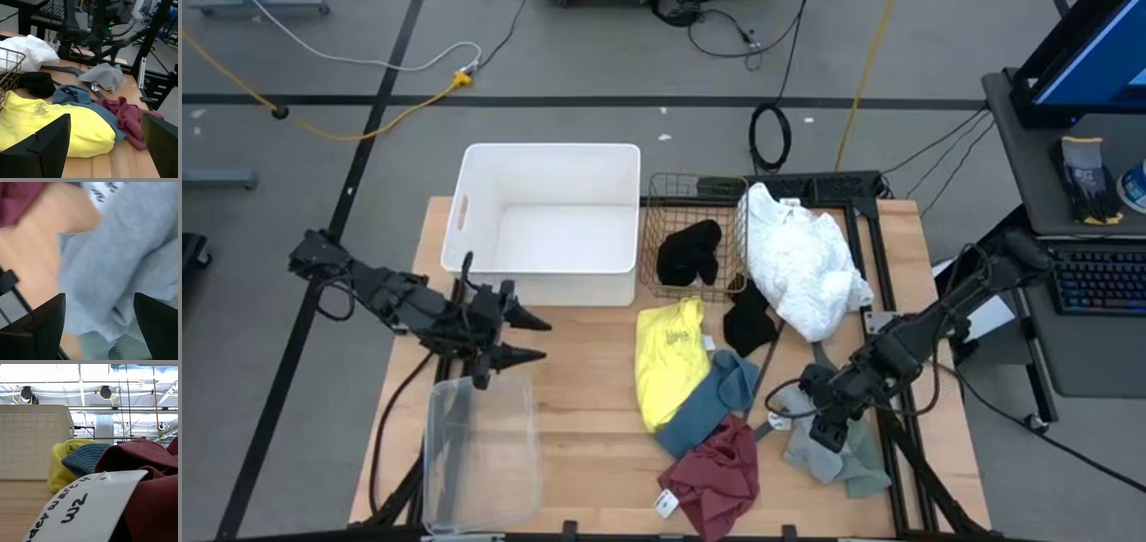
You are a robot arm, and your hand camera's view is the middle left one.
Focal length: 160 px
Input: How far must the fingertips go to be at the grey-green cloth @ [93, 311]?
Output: I'd put it at 3.9 centimetres.
